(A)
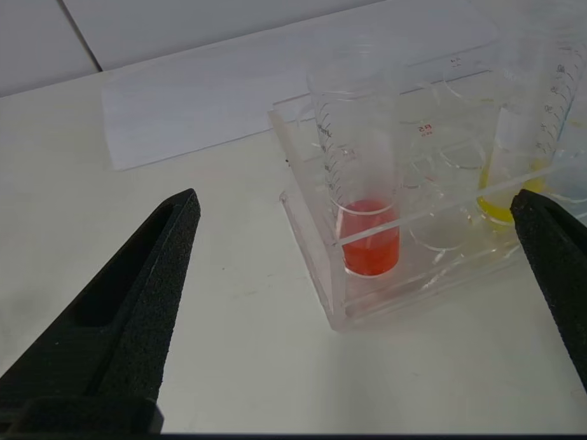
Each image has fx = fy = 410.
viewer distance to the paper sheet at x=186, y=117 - 290 millimetres.
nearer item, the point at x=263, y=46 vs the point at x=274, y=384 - The point at x=274, y=384.
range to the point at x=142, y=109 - 293 millimetres.
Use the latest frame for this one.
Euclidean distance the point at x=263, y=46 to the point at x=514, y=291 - 255 millimetres.
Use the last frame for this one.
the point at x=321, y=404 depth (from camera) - 185 millimetres.
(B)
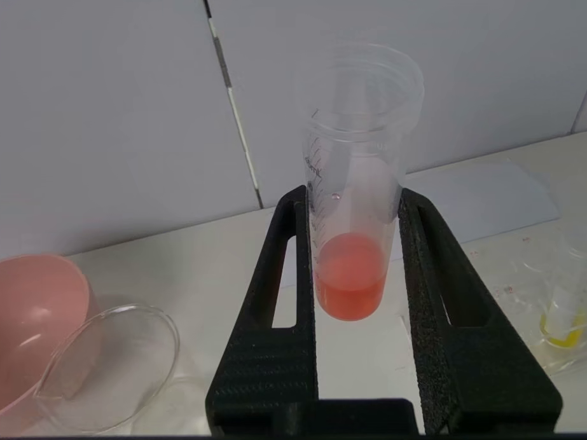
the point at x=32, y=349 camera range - 383 millimetres.
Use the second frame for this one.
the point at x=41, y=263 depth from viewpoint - 375 millimetres.
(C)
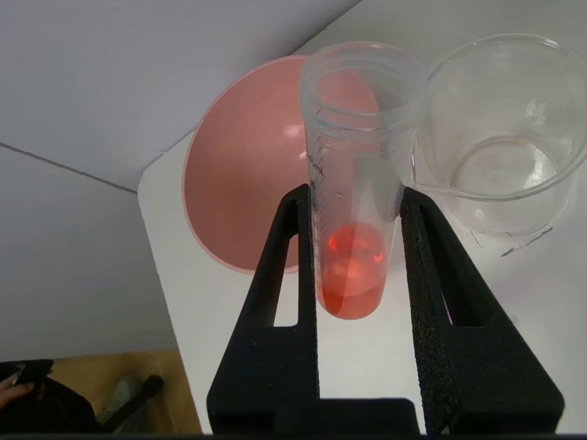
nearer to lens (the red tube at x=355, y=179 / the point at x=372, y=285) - The red tube at x=355, y=179.
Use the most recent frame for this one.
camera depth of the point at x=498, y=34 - 288 millimetres.
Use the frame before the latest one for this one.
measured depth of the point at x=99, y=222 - 448 millimetres.
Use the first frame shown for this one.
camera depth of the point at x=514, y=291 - 203 millimetres.
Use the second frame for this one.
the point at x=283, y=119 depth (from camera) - 402 millimetres.
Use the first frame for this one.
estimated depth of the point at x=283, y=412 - 185 millimetres.
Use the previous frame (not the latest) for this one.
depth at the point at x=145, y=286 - 425 millimetres.
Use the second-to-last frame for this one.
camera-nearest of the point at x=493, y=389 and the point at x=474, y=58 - The point at x=493, y=389.
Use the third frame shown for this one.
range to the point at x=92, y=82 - 329 millimetres.
